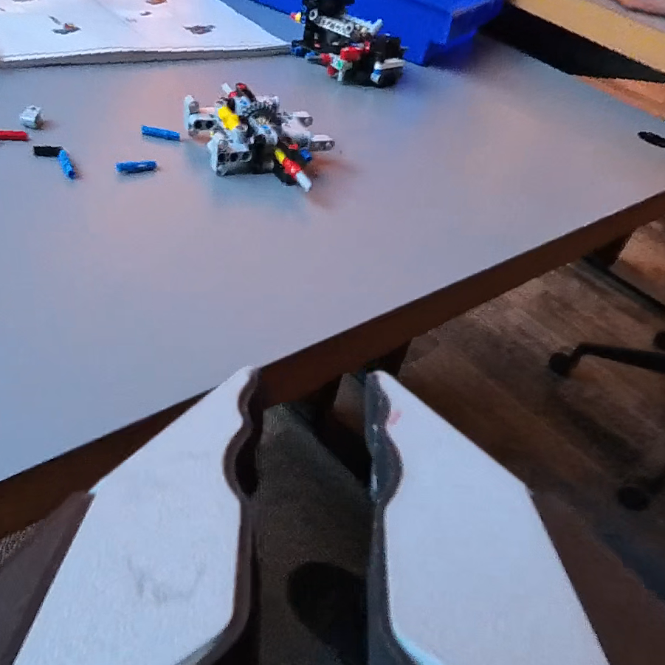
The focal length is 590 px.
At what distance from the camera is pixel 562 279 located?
1858mm

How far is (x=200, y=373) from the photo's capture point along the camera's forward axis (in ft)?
0.82

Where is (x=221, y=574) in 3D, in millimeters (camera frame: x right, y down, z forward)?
(-15, 33, 75)

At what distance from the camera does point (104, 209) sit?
33.0 centimetres

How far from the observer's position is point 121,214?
0.33 m

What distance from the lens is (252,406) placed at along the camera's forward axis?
0.12 metres

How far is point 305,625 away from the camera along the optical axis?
2.790 feet

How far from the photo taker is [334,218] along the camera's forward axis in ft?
1.24

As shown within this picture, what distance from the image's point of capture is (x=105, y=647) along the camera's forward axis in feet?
0.21

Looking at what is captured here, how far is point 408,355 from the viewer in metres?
1.42
